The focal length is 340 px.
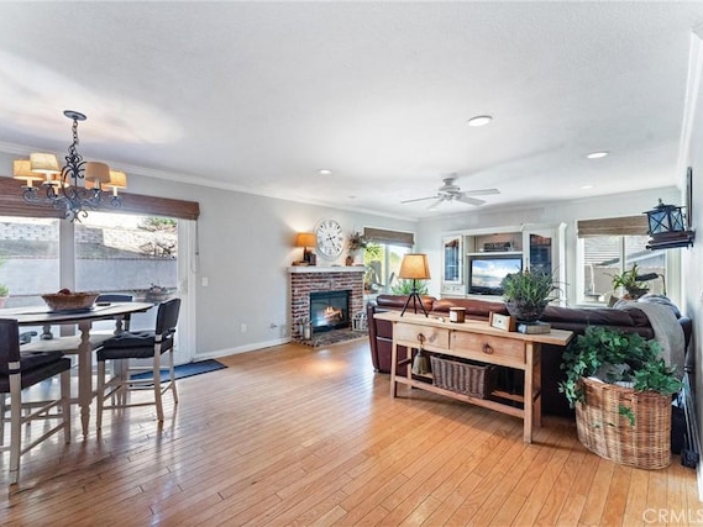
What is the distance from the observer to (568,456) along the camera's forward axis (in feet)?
7.24

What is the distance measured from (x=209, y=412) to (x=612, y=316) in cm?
333

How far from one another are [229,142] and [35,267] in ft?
7.66

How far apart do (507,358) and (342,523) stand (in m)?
1.59

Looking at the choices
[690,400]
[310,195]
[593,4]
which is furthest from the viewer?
[310,195]

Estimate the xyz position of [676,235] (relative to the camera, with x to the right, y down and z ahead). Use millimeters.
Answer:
(2358, -206, 2437)

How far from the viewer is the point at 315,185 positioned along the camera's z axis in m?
4.72

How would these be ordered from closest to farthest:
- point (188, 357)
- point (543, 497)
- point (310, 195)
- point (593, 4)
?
point (593, 4)
point (543, 497)
point (188, 357)
point (310, 195)

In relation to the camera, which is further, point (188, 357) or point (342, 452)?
point (188, 357)

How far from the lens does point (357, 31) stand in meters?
1.61

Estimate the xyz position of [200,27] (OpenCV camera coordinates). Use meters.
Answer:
(-0.72, -1.12, 1.60)

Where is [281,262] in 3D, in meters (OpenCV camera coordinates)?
(-1.11, -0.02, 5.28)

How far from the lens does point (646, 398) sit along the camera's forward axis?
2038 millimetres

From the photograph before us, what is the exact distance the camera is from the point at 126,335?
9.52ft

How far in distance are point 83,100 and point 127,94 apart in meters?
0.36

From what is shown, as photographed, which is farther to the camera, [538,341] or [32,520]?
[538,341]

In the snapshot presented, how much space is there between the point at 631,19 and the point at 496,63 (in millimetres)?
583

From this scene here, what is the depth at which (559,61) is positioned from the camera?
185cm

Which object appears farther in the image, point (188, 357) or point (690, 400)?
point (188, 357)

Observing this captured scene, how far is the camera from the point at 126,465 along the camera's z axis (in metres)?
2.10

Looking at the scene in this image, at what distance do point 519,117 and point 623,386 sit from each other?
2.00 meters

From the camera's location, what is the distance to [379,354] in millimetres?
3861

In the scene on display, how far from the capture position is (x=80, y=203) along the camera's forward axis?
2.73 m
